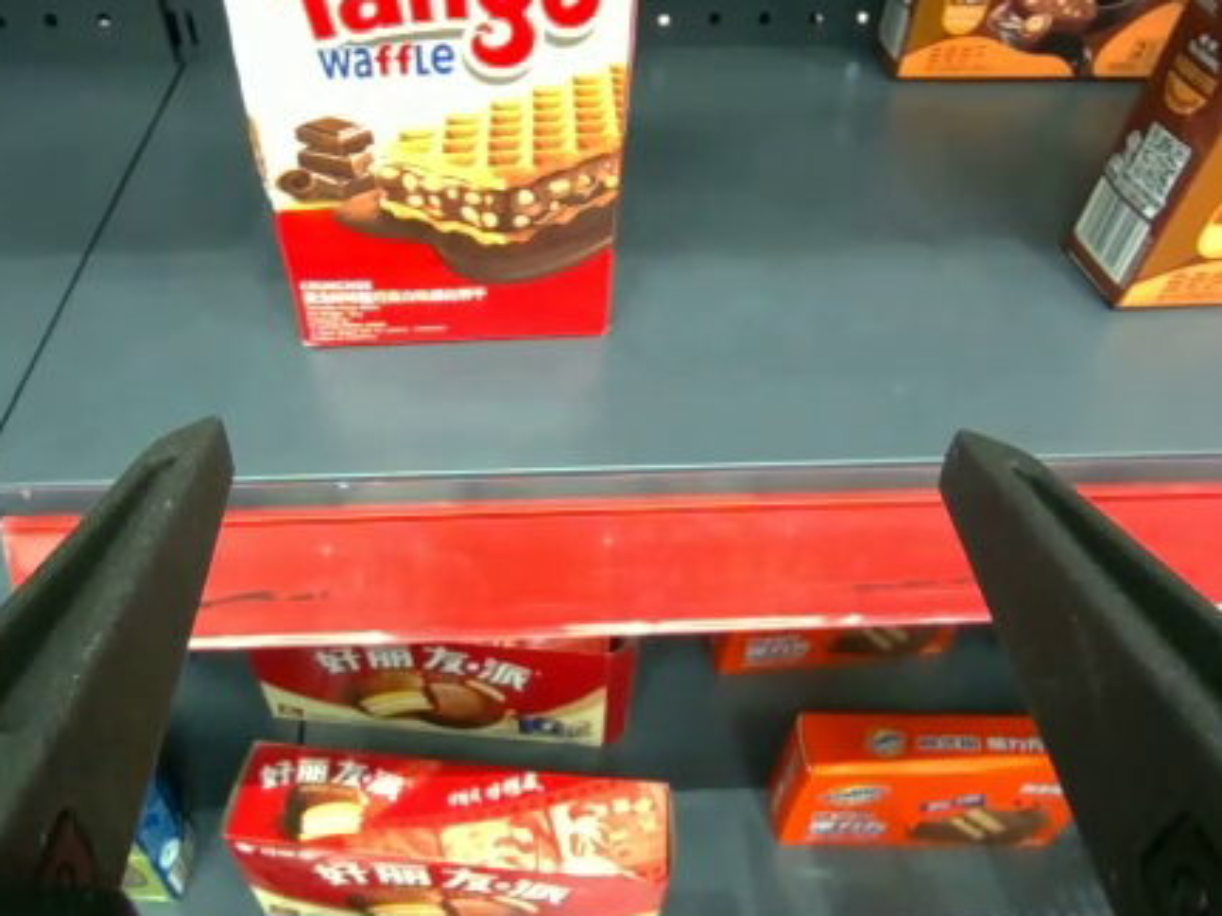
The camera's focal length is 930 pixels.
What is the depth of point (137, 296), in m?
0.290
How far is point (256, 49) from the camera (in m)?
0.209
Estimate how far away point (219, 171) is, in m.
0.345
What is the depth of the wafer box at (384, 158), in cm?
23.4
